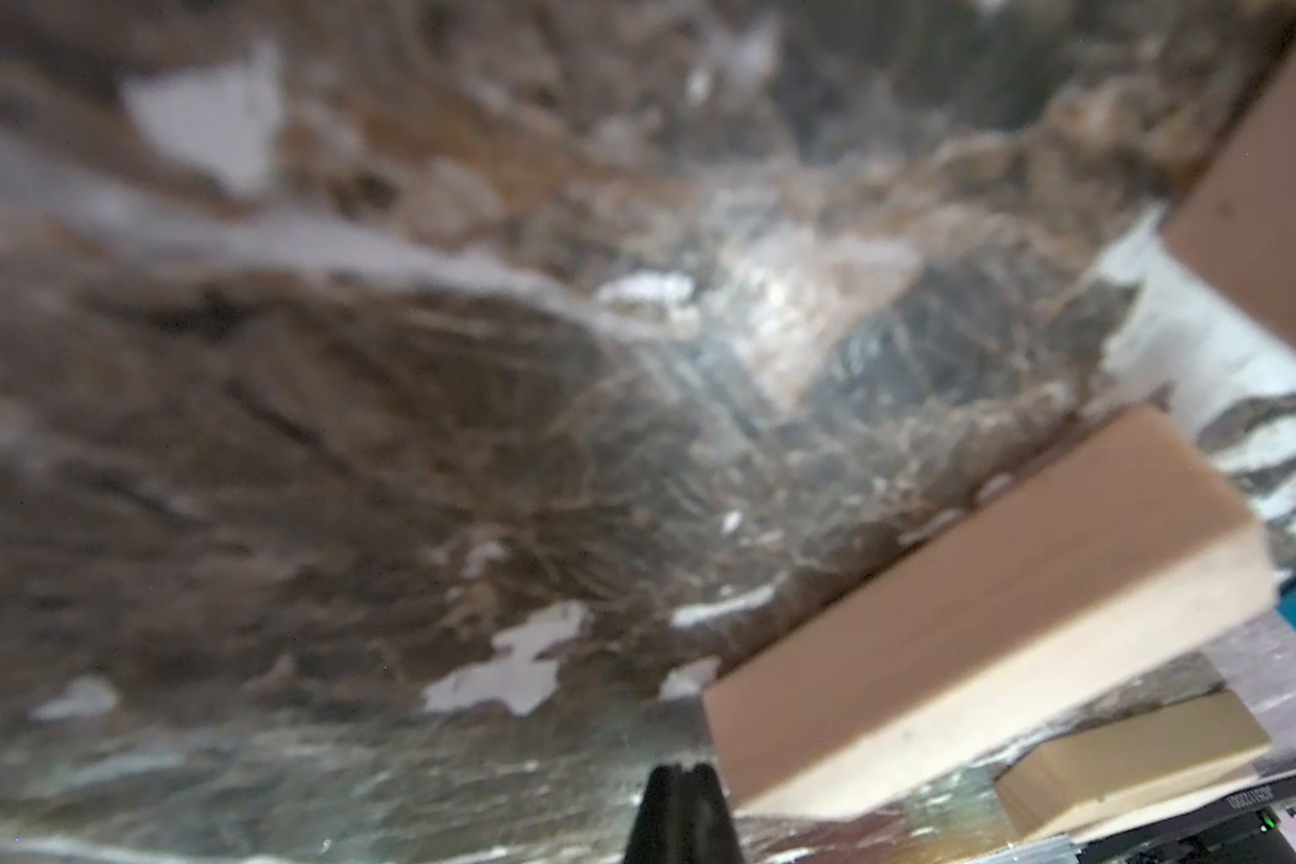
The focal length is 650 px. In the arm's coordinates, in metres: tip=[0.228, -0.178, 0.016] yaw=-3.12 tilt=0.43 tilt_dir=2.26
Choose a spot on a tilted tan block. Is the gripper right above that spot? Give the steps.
Tilted tan block: pixel (982, 621)
Where the gripper would land: (675, 758)
Error right in the picture ≈ 0.030 m
Error up in the picture ≈ 0.044 m
Picture right, in the arm's axes = (cos(yaw), sin(yaw)) = (cos(-3.12), sin(-3.12)) = (-1.000, -0.022)
Picture up, in the arm's axes = (-sin(yaw), cos(yaw)) = (0.022, -1.000)
Move = error right × picture right + error up × picture up = 0.030 × (-1.000, -0.022) + 0.044 × (0.022, -1.000) = (-0.029, -0.045) m
Goal = tip + move = (0.228, -0.178) + (-0.029, -0.045) = (0.199, -0.223) m
Distance to move = √((-0.029)² + (-0.045)²) = 0.054 m
Lined up (within 0.02 m)? 0.054 ≥ 0.02, so no
